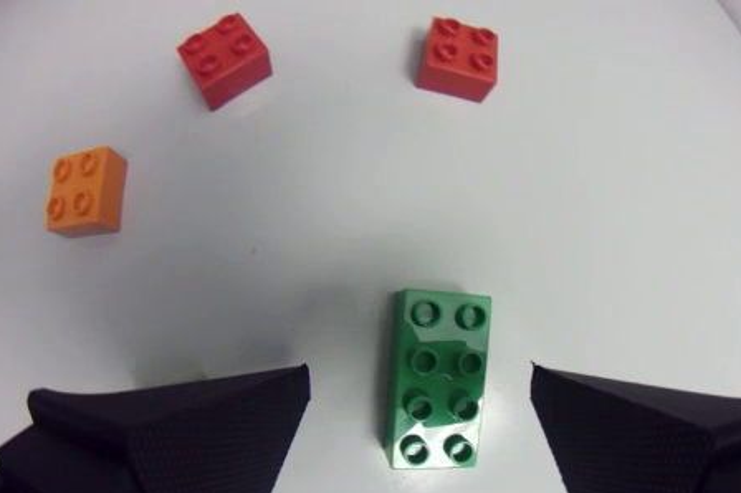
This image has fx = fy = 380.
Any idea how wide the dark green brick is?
32 mm
